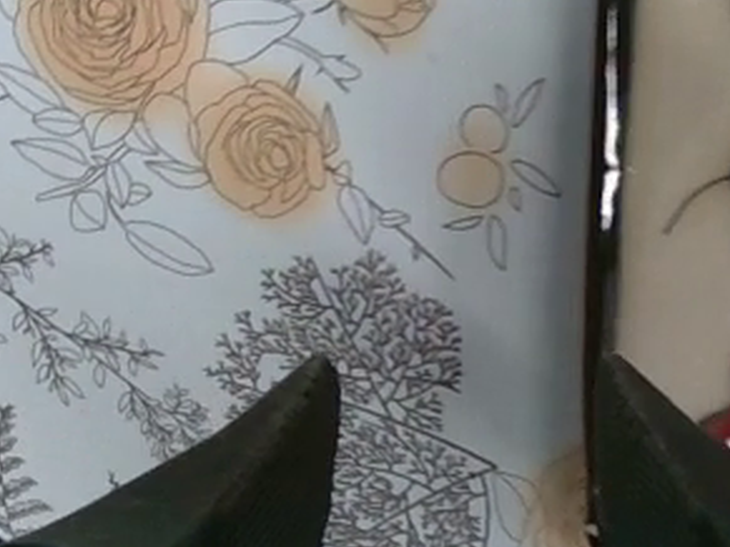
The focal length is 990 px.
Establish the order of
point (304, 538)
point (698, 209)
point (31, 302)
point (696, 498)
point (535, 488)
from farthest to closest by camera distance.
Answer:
1. point (31, 302)
2. point (535, 488)
3. point (698, 209)
4. point (304, 538)
5. point (696, 498)

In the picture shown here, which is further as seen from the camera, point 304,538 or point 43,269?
point 43,269

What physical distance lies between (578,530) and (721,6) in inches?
4.20

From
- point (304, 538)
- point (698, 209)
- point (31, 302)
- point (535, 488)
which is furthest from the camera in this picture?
point (31, 302)

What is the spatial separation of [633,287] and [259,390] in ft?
0.267

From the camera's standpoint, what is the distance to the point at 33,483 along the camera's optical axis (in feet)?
0.767

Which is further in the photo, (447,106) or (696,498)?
(447,106)

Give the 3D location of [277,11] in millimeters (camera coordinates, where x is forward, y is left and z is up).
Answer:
(192, 17, 51)

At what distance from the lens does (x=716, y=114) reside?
17.2 centimetres

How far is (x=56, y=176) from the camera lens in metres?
0.213

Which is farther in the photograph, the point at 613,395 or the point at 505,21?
the point at 505,21

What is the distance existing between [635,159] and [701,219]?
0.016 metres

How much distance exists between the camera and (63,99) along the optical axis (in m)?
0.209

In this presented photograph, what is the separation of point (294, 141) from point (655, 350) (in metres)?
0.081

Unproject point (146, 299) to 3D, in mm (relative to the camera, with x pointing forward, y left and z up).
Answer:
(214, 46, -5)

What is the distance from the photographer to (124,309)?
0.217 meters

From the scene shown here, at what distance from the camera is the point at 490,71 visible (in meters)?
0.183

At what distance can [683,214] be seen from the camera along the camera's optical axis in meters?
0.178

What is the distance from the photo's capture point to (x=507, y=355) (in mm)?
195

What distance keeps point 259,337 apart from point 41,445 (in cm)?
6.0

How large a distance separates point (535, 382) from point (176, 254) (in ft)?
0.258

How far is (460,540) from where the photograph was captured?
0.681 feet

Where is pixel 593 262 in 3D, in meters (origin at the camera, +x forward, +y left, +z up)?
(0.185, -0.044, 0.002)
